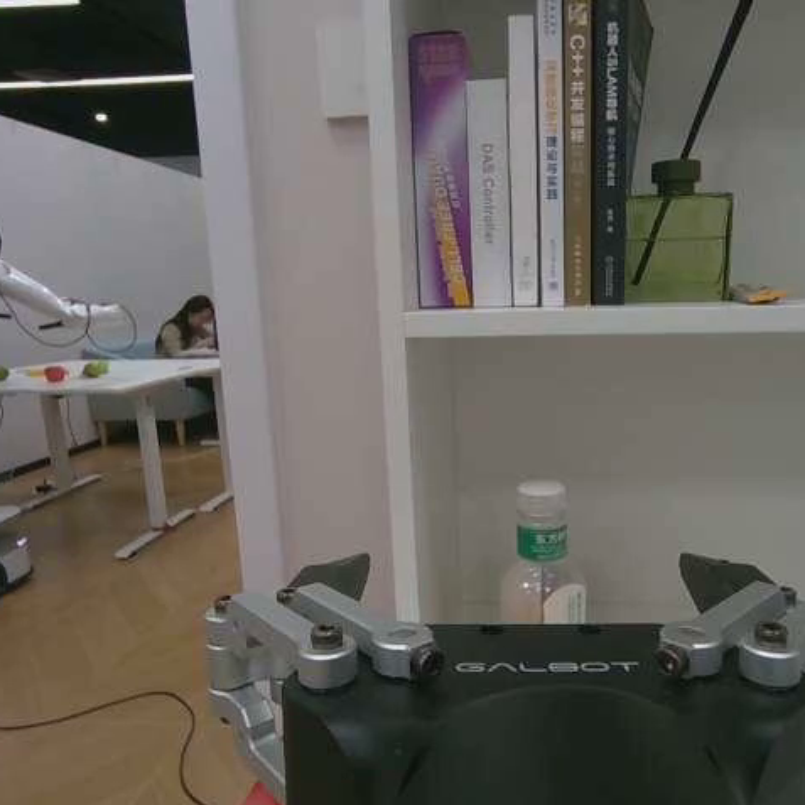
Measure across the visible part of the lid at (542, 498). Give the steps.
Physical size ~ 3.8 cm
Edge pixels: (517, 498), (566, 498)
Size in the image = 566 - 517 = 49 px
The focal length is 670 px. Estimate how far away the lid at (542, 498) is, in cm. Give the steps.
Depth = focal length * physical size / size in the image = 670 * 3.8 / 49 = 52.0 cm
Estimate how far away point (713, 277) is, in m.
0.557
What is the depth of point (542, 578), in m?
0.523
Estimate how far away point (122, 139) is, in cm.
540.6
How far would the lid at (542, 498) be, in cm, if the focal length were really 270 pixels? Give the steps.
Depth = focal length * physical size / size in the image = 270 * 3.8 / 49 = 20.9 cm
